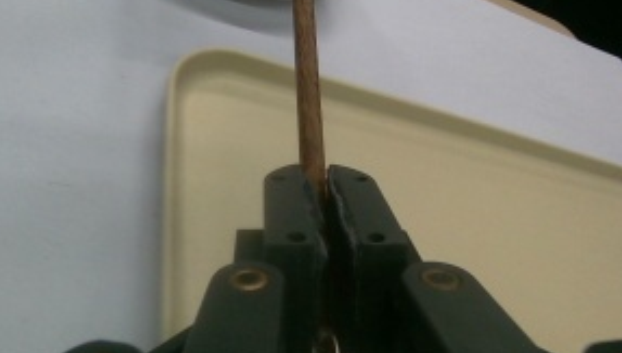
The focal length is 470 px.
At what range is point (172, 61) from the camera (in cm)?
21.4

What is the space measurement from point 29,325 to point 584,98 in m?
0.489

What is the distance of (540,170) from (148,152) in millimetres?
255

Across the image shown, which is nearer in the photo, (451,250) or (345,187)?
(345,187)

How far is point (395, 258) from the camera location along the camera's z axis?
0.076m

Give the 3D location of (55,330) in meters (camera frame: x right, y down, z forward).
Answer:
(-0.070, 0.042, 0.123)

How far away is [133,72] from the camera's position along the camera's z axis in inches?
7.75

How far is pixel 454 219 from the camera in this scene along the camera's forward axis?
0.241m

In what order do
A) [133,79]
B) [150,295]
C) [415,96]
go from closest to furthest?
[150,295], [133,79], [415,96]

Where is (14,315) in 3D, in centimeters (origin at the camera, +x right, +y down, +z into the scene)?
(-8.1, 3.8, 12.0)

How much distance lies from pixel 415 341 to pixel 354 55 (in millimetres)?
255

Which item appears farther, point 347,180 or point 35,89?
point 35,89

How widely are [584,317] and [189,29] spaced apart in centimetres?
24.6

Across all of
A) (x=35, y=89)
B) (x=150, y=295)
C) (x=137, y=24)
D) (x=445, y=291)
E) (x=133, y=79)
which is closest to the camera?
(x=445, y=291)

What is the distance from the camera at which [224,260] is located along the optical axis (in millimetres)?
161

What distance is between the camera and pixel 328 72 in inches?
10.75

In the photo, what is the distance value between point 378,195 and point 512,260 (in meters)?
0.181

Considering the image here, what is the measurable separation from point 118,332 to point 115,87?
4.03 inches

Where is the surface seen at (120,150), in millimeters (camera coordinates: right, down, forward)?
(-71, -10, 169)

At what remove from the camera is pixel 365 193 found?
0.305 feet

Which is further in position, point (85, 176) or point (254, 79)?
point (254, 79)

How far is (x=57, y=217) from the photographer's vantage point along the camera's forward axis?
0.468ft

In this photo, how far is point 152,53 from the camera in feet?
0.690
